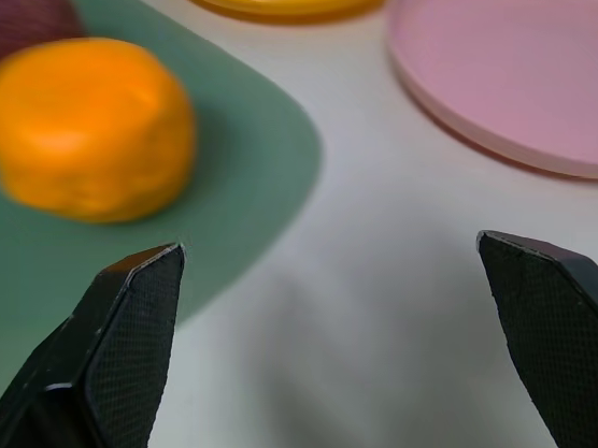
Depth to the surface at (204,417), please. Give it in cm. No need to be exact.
14 cm
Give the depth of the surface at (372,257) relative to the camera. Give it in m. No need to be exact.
0.18 m
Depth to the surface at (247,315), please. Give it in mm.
162 mm
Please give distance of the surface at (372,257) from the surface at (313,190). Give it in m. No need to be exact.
0.04 m
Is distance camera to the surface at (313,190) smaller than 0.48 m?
yes
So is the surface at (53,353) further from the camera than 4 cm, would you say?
yes
